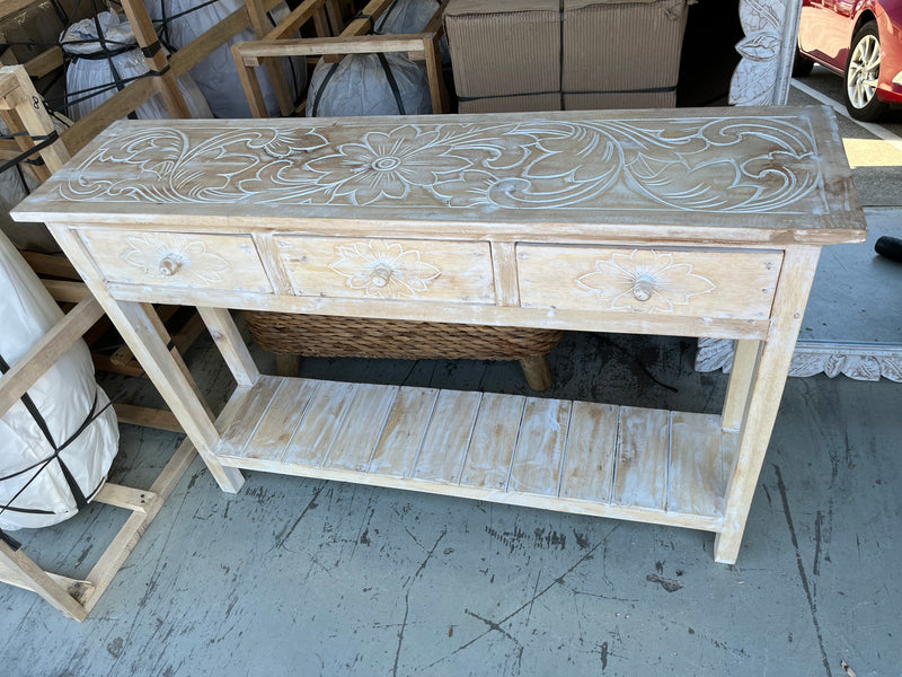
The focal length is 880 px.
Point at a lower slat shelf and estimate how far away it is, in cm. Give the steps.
Pixel: (487, 448)
Edge pixels: (221, 421), (726, 475)
Span in pixels = √((726 − 221)² + (475 − 421)²) = 508 px
Actual span ≈ 105.1 cm
Depth = focal length × actual span / span in pixels = 880 × 105.1 / 508 = 182.1 cm
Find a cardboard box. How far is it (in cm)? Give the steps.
Pixel: (568, 102)
Edge pixels: (458, 106), (674, 99)
Span in pixels = √((674 − 458)² + (106 − 99)²) = 216 px
Actual span ≈ 45.3 cm
Depth = focal length × actual span / span in pixels = 880 × 45.3 / 216 = 184.6 cm
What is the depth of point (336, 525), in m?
1.920
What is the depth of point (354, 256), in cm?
143.3
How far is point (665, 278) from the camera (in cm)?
132.7
